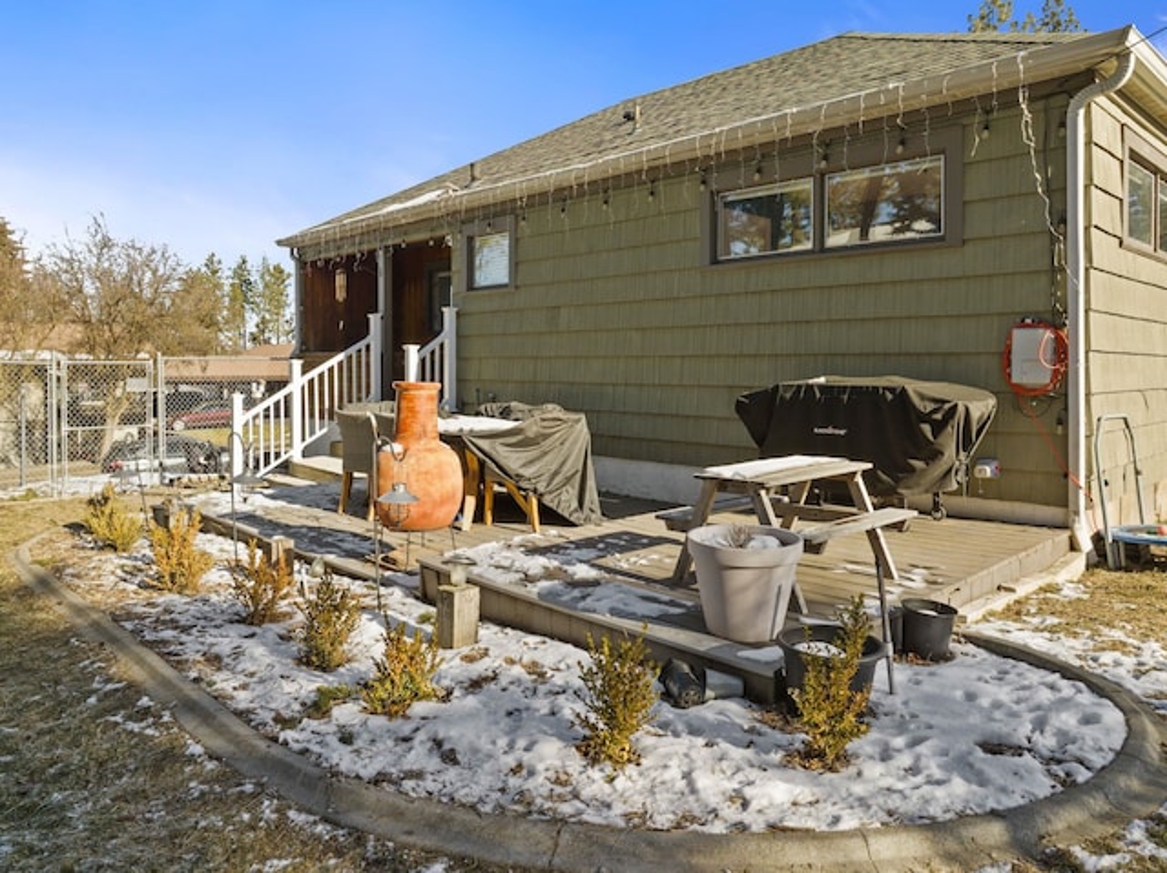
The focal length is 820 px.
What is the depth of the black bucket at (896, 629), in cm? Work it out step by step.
Edges: (895, 604), (897, 654)
Real size ≈ 23.9 cm
Size in pixels = √((897 - 895)² + (654 - 604)²) = 50 px
Depth = focal length × real size / size in pixels = 820 × 23.9 / 50 = 392.0 cm
